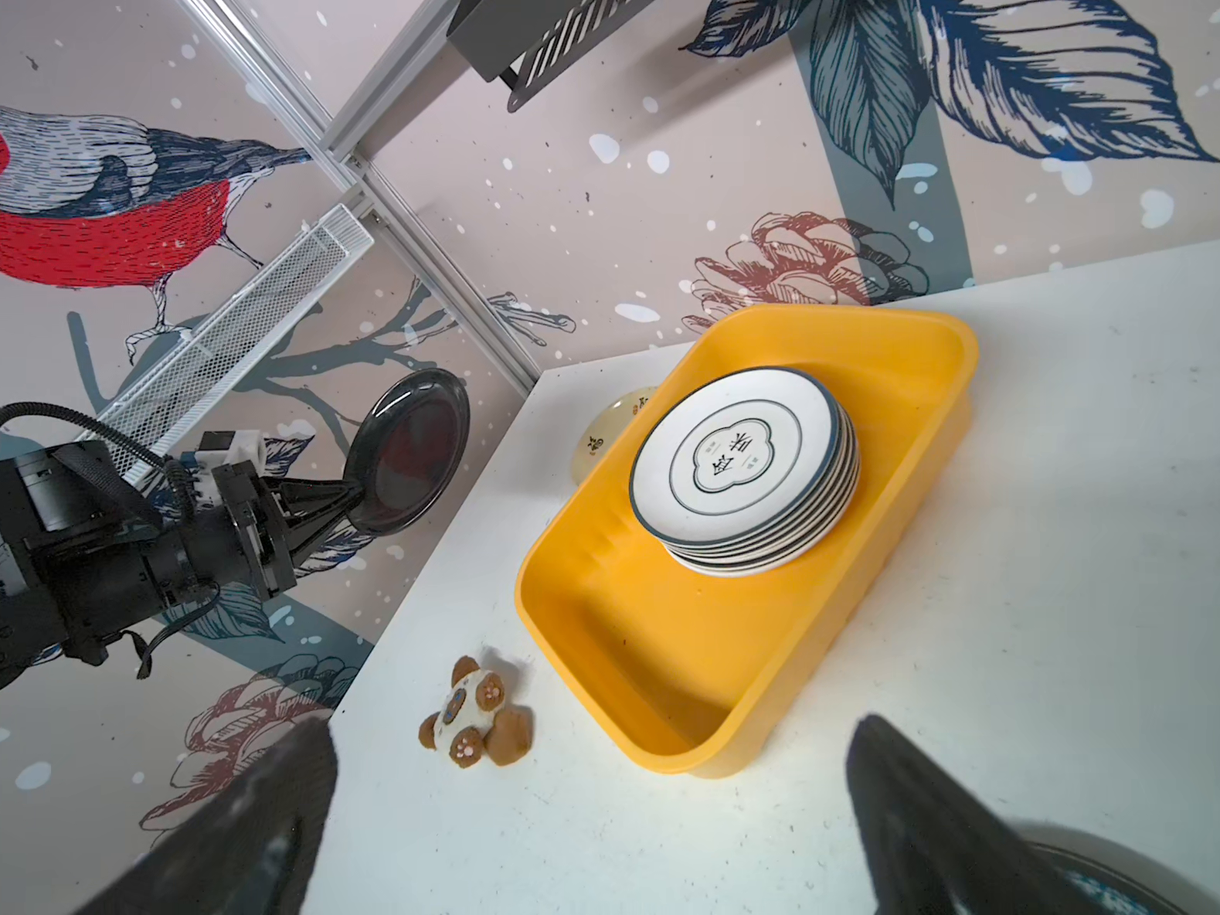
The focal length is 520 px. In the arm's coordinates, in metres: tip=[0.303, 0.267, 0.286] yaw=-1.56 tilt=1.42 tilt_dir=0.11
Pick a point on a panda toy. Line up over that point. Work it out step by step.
Panda toy: pixel (475, 721)
Going straight down, the gripper lands: below the image
Gap right in the image ≈ -0.275 m
Gap up in the image ≈ 0.176 m
Image right, in the arm's axes = (cos(yaw), sin(yaw)) = (cos(-1.56), sin(-1.56)) = (0.011, -1.000)
Image up, in the arm's axes = (-sin(yaw), cos(yaw)) = (1.000, 0.011)
Move = gap right × image right + gap up × image up = -0.275 × (0.011, -1.000) + 0.176 × (1.000, 0.011) = (0.173, 0.277) m
Target = tip + move = (0.303, 0.267) + (0.173, 0.277) = (0.476, 0.544) m
Distance to move = √(0.173² + 0.277²) = 0.327 m
Lined up to begin with (within 0.02 m)? 0.327 ≥ 0.02, so no
